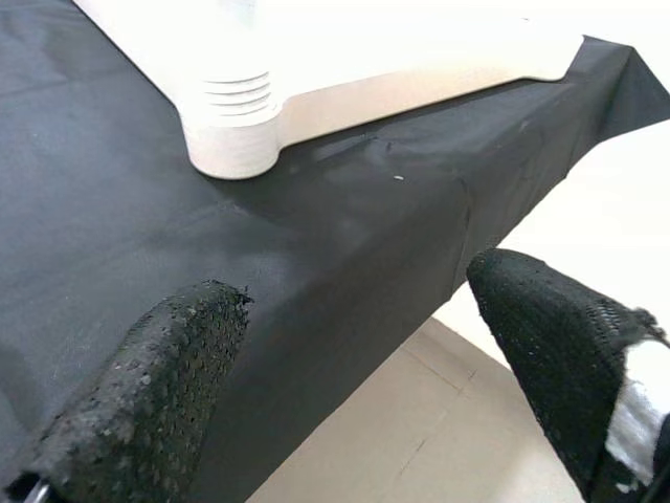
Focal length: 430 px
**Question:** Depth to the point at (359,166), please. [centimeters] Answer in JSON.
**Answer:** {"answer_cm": 26}

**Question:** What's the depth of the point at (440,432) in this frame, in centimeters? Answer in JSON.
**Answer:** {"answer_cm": 84}

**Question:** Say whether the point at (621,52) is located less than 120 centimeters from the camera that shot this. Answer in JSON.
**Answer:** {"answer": true}

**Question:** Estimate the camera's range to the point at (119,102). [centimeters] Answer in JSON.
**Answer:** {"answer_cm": 29}

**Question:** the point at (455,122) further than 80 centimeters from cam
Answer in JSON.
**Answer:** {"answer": false}

